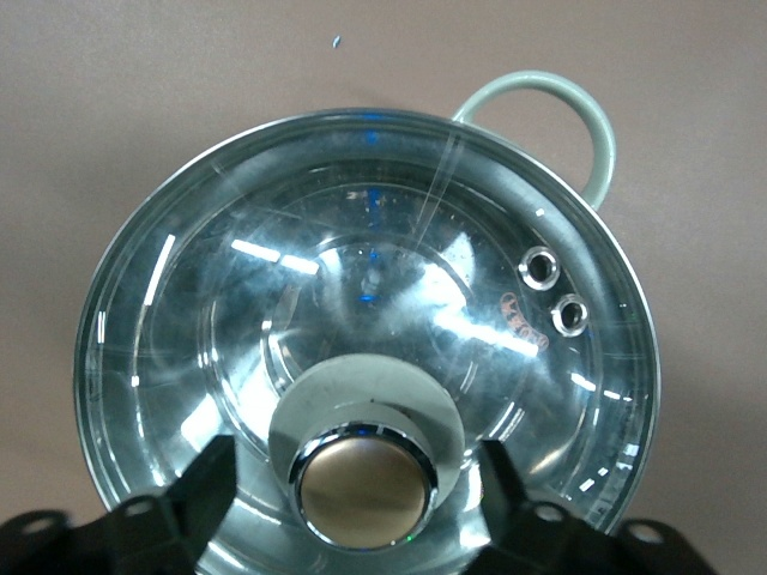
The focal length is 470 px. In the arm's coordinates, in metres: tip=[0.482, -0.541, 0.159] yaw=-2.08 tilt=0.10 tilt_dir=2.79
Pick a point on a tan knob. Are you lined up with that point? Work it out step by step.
Tan knob: pixel (366, 485)
Where the gripper would land: (358, 468)
Gap right in the image ≈ 0.003 m
Gap up in the image ≈ 0.012 m, after correcting for the viewing angle (in raw pixels, the point is below the landing spot)
Image right, in the arm's axes = (cos(yaw), sin(yaw)) = (cos(-2.08), sin(-2.08)) = (-0.487, -0.873)
Image up, in the arm's axes = (-sin(yaw), cos(yaw)) = (0.873, -0.487)
Move = gap right × image right + gap up × image up = 0.003 × (-0.487, -0.873) + 0.012 × (0.873, -0.487) = (0.009, -0.008) m
Target = tip + move = (0.482, -0.541) + (0.009, -0.008) = (0.491, -0.549) m
Length of the move = √(0.009² + (-0.008)²) = 0.012 m
Lined up (within 0.02 m)? 0.012 < 0.02, so yes
